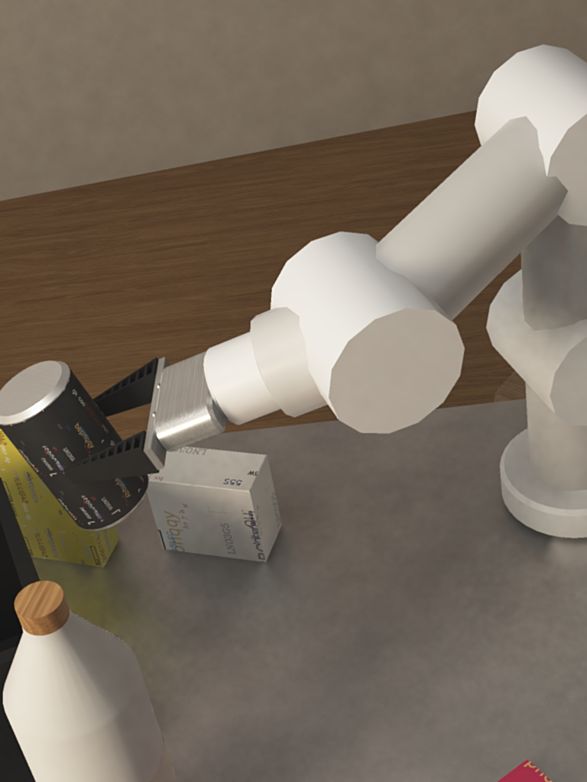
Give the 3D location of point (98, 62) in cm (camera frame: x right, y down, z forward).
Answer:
(-46.9, -79.1, 335.3)

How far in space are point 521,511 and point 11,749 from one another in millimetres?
488

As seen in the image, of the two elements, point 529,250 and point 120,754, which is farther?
point 529,250

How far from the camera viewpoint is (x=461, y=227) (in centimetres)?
97.0

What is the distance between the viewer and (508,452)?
1.283m

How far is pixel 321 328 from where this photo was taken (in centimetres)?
93.1

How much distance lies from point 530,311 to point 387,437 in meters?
0.283

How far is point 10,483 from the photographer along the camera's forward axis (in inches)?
49.43

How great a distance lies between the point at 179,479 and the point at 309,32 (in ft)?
7.670

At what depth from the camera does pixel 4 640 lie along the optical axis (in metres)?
1.237

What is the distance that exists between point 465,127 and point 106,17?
3.027 feet

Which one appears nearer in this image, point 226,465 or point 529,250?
point 529,250

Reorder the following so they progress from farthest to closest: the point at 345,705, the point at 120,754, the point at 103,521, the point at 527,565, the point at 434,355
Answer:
the point at 527,565, the point at 345,705, the point at 103,521, the point at 434,355, the point at 120,754

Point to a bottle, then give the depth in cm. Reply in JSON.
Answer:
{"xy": [79, 698], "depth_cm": 85.1}

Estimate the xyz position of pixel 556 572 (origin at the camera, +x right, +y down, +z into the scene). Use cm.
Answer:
(22.7, 15.7, 120.9)

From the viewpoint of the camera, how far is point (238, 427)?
8.931 feet

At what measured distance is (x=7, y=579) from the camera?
1.200 meters

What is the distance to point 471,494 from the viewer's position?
1298mm
